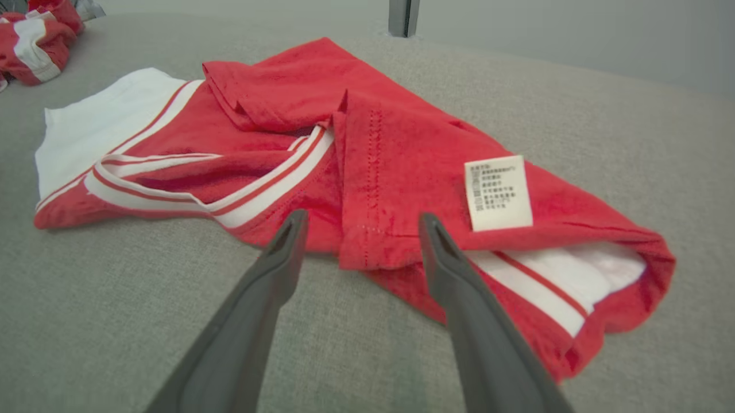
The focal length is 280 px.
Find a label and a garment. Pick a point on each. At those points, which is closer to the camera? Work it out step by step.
Label: at (498, 192), depth ≈ 12.3 cm
Garment: at (322, 114), depth ≈ 19.5 cm
Depths: 12.3 < 19.5
Closer to the camera: label
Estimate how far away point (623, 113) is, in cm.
24.4
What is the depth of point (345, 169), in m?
0.141
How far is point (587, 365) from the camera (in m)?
0.127
